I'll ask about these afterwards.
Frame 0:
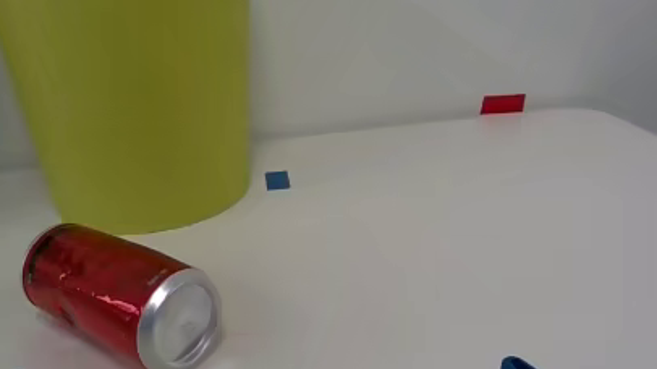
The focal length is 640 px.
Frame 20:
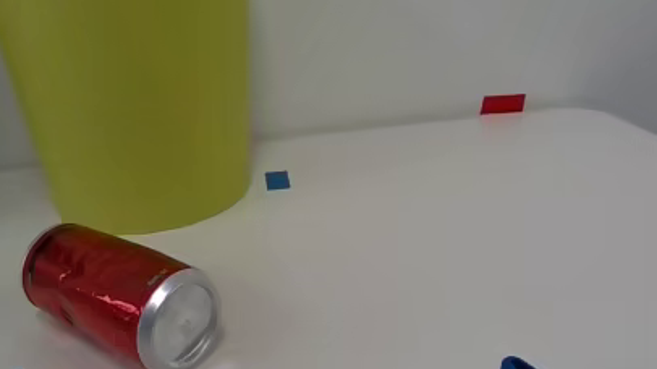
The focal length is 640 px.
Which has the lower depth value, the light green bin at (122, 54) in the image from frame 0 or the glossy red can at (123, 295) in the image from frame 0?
the glossy red can
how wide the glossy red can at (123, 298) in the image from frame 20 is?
2.2 in
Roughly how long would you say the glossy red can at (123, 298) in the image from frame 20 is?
4.4 in
